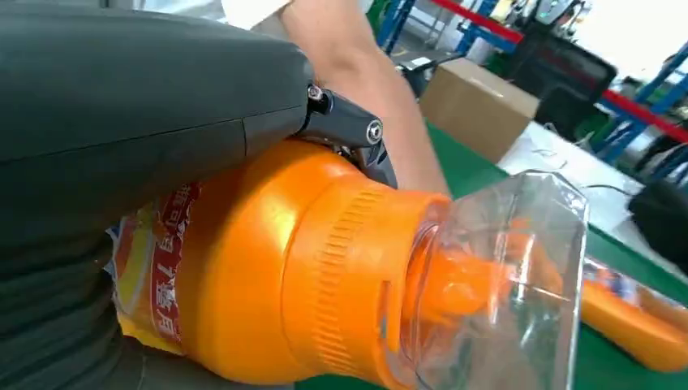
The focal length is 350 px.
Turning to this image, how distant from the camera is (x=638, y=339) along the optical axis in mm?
376

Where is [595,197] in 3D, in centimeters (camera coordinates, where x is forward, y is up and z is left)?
(72.8, -0.1, -51.8)

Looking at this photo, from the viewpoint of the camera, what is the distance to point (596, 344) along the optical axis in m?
0.394

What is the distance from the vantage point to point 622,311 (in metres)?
0.382

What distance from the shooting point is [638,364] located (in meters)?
0.391

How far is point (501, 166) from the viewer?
0.681 metres

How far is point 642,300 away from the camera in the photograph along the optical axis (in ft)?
1.268

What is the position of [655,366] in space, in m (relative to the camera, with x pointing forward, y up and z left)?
(0.379, -0.186, -0.336)

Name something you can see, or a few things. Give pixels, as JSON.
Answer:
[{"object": "bottle", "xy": [292, 269]}]

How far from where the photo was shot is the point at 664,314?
0.377 metres

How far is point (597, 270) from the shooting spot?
15.99 inches
